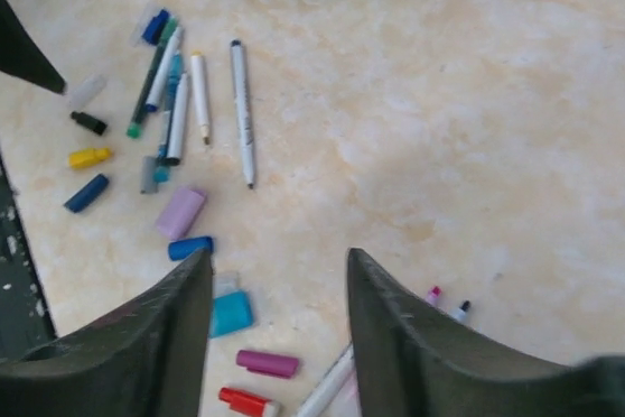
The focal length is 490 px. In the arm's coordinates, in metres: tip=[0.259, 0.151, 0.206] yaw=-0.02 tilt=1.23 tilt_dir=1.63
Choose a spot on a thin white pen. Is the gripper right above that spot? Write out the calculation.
Thin white pen: pixel (159, 83)
Going straight down, the gripper lands at: (343, 321)
Error right in the picture ≈ -0.150 m
Error up in the picture ≈ 0.199 m
Picture right, in the arm's axes = (cos(yaw), sin(yaw)) = (cos(-0.02), sin(-0.02)) = (1.000, -0.020)
Picture up, in the arm's axes = (-sin(yaw), cos(yaw)) = (0.020, 1.000)
Move = error right * picture right + error up * picture up = -0.150 * (1.000, -0.020) + 0.199 * (0.020, 1.000) = (-0.146, 0.202) m
New position = tip + move = (0.259, 0.151) + (-0.146, 0.202) = (0.113, 0.353) m
Distance to move = sqrt((-0.146)^2 + 0.202^2) = 0.249 m
Lined up (within 0.02 m)? 0.249 >= 0.02, so no
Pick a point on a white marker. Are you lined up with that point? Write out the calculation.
White marker: pixel (199, 79)
Going straight down, the gripper lands at: (343, 321)
Error right in the picture ≈ -0.113 m
Error up in the picture ≈ 0.200 m
Picture right, in the arm's axes = (cos(yaw), sin(yaw)) = (cos(-0.02), sin(-0.02)) = (1.000, -0.020)
Picture up, in the arm's axes = (-sin(yaw), cos(yaw)) = (0.020, 1.000)
Move = error right * picture right + error up * picture up = -0.113 * (1.000, -0.020) + 0.200 * (0.020, 1.000) = (-0.109, 0.202) m
New position = tip + move = (0.259, 0.151) + (-0.109, 0.202) = (0.150, 0.353) m
Distance to move = sqrt((-0.109)^2 + 0.202^2) = 0.230 m
Lined up (within 0.02 m)? 0.230 >= 0.02, so no
